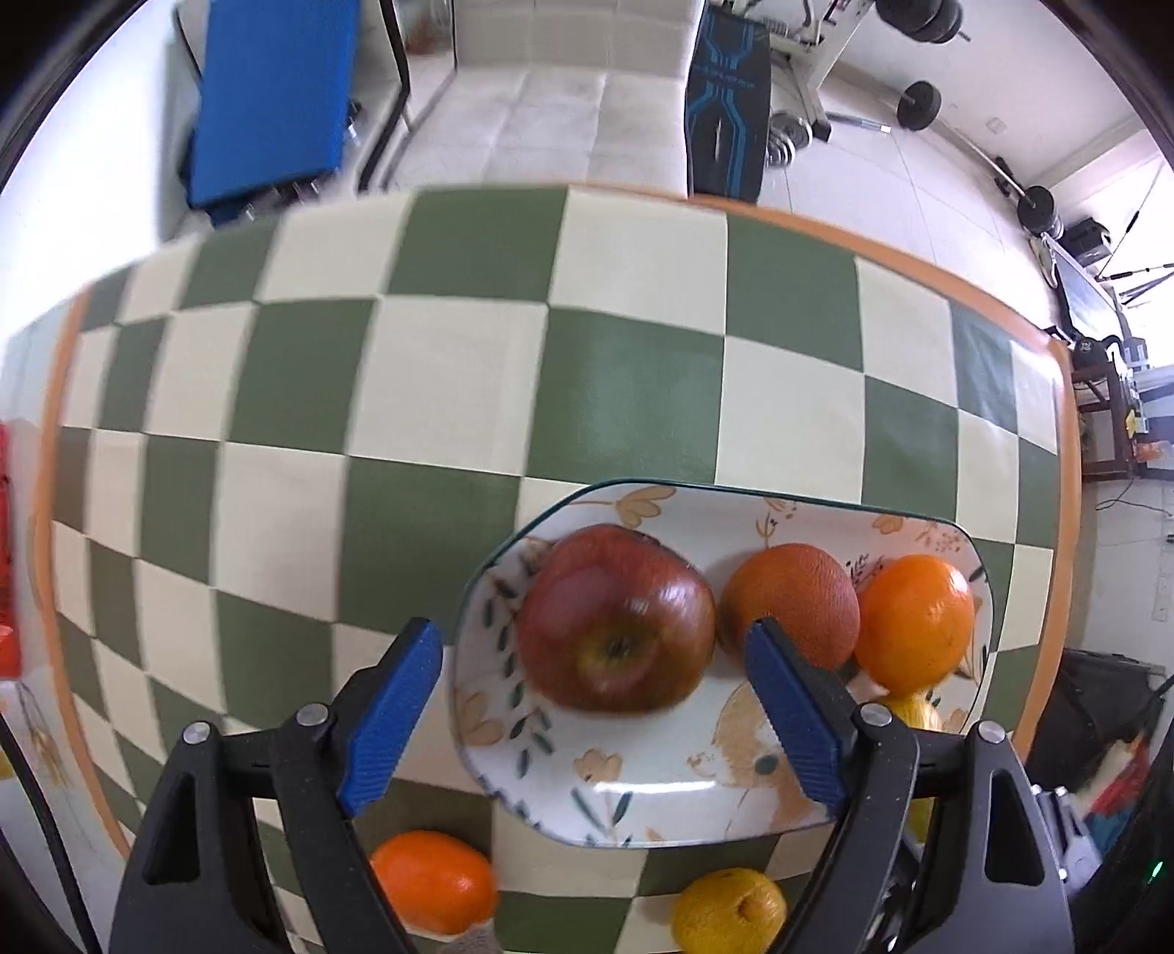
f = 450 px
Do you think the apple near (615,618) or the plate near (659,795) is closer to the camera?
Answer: The apple.
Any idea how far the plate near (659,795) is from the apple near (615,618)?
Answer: 11.5 centimetres.
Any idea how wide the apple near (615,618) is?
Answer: 5.8 centimetres.
